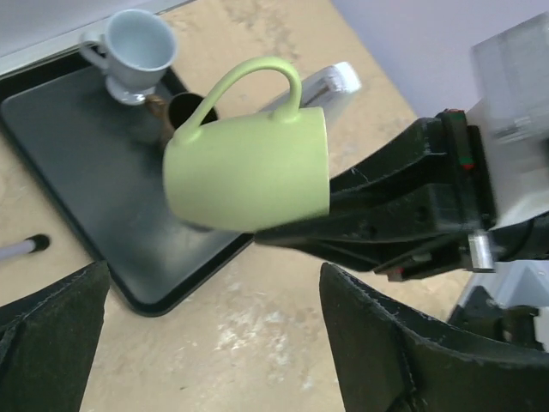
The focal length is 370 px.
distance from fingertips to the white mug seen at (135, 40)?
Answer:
41.2 cm.
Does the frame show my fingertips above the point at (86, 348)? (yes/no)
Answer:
Yes.
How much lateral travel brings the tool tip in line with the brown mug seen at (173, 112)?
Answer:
Left by 6.6 cm.
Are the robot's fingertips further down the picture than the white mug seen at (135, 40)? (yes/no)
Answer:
Yes.
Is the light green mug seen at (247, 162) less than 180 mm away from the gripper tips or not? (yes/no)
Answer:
Yes.
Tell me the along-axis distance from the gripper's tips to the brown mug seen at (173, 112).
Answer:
31.3 cm.
